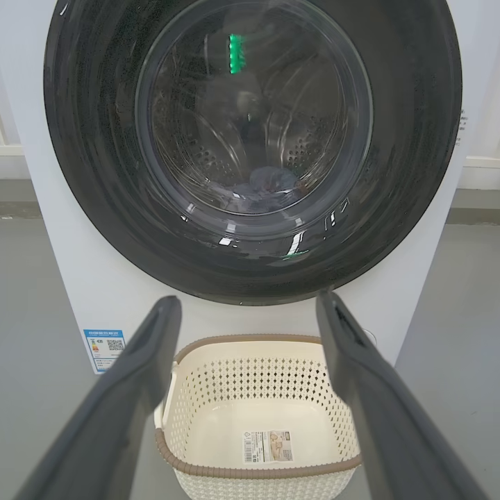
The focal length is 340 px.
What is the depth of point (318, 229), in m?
0.48
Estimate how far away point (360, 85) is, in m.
0.40
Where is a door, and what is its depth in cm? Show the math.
Pixel: (93, 139)
Edge pixels: (55, 152), (452, 152)
Span in pixels = 452 - 55 = 397 px
Physical span ~ 47.2 cm
Distance = focal length * physical span / span in pixels = 340 * 47.2 / 397 = 40.4 cm
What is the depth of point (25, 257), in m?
0.98
